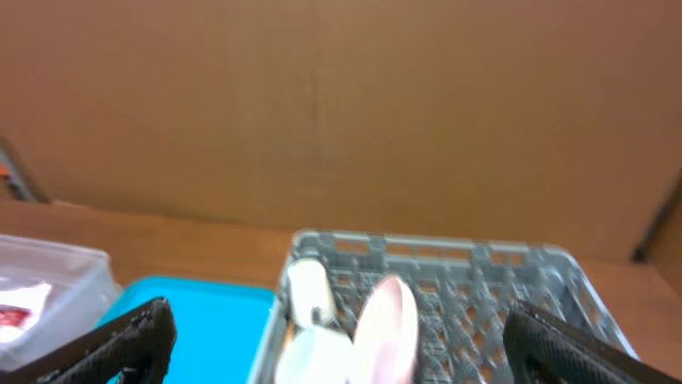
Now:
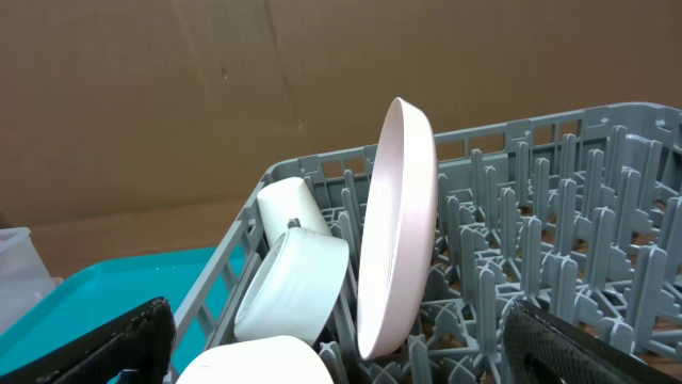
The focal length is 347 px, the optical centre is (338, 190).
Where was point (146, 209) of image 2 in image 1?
[177, 216]
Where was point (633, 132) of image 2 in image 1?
[557, 272]
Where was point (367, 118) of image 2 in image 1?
[374, 197]
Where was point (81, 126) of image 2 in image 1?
[135, 145]
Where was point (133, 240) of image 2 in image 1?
[171, 252]
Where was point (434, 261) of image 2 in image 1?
hidden
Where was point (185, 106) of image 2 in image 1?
[230, 153]
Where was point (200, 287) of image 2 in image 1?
[259, 361]
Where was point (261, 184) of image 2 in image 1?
[290, 258]
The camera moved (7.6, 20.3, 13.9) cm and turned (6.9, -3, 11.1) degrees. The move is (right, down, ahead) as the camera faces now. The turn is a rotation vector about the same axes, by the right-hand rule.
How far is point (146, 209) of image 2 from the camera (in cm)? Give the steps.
Same point in image 1: (177, 216)
Lens distortion: small
Corrected for the turn = (177, 216) rotated by (-6.9, 3, -11.1) degrees = (207, 286)
Disparity in y = 286 − 209 = 77 px
Pixels from centre = 286 − 190 = 96 px
Depth = (focal length × move down − pixels from centre × move ahead) ÷ disparity = (347 × 20.3 − 96 × 13.9) ÷ 77 = (7044.1 − 1334.4) ÷ 77 = 5709.7 ÷ 77 = 74.2 cm
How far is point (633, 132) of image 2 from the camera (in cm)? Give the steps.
Same point in image 1: (557, 272)
Lens distortion: small
Corrected for the turn = (557, 272) rotated by (-6.9, 3, -11.1) degrees = (607, 272)
Disparity in y = 272 − 132 = 140 px
Pixels from centre = 272 − 190 = 82 px
Depth = (focal length × move down − pixels from centre × move ahead) ÷ disparity = (347 × 20.3 − 82 × 13.9) ÷ 140 = (7044.1 − 1139.8) ÷ 140 = 5904.3 ÷ 140 = 42.2 cm
